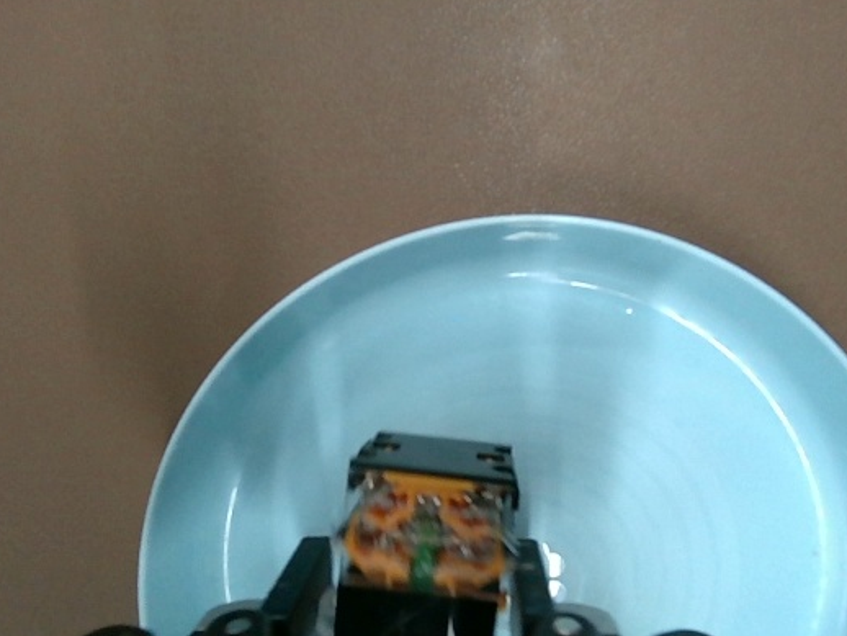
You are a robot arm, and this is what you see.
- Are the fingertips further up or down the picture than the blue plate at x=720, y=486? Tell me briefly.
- In the picture, the fingertips appear further down.
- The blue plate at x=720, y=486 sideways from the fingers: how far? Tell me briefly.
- Roughly 8cm right.
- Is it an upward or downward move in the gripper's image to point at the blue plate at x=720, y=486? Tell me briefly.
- Needs to go up.
